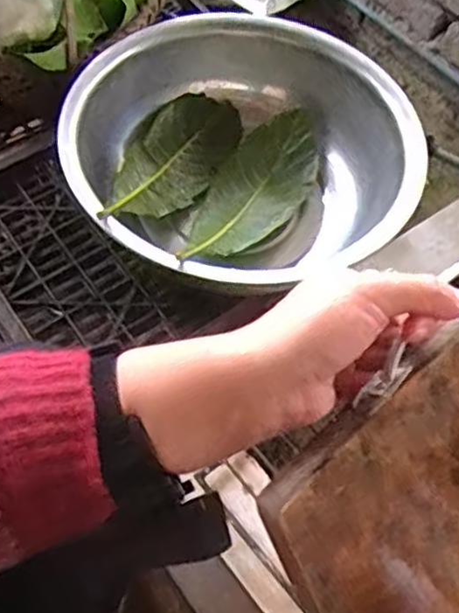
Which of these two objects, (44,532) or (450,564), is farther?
(450,564)

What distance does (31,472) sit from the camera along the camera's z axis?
30.5 cm

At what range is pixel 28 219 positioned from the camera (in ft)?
2.494

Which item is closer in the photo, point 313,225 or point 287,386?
point 287,386

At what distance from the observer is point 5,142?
820 millimetres

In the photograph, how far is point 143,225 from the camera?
29.74 inches

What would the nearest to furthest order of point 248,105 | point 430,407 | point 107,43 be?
point 430,407 < point 107,43 < point 248,105

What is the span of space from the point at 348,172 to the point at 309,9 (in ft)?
1.378

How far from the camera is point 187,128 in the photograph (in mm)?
813

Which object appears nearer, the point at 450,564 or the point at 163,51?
the point at 450,564

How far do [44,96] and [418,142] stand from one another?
44.5cm

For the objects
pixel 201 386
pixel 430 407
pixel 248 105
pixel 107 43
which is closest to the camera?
pixel 201 386

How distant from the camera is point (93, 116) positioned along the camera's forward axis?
720mm

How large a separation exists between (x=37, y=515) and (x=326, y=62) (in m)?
0.646

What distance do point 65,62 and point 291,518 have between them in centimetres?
61.4

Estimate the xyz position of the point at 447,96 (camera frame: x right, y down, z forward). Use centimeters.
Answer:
(31.2, -30.8, 99.7)

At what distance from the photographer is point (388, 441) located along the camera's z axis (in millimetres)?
350

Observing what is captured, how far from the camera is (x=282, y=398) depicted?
1.072 feet

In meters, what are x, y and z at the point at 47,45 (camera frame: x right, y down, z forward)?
(-0.205, -0.295, 0.717)

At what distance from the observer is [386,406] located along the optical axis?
0.345 meters

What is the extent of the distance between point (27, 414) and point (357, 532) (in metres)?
0.171

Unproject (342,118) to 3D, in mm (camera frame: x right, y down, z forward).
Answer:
(128, -220, 781)

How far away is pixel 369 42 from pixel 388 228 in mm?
515
